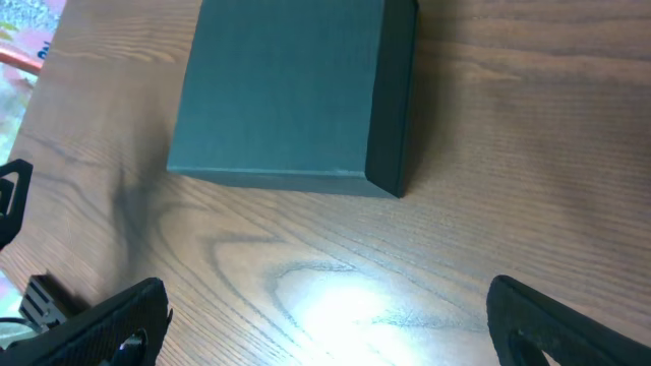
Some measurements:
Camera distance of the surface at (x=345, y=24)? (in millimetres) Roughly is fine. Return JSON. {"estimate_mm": 234}
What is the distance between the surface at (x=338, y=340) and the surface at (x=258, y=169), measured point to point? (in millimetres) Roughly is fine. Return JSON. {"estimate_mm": 159}
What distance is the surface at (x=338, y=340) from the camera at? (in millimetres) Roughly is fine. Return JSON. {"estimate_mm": 278}
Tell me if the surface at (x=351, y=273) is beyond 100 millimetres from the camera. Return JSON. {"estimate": true}
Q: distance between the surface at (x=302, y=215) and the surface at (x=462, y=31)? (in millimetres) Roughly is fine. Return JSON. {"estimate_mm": 215}
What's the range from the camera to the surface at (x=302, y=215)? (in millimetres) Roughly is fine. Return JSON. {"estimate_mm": 320}
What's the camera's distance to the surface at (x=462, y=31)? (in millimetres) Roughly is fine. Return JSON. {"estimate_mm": 278}
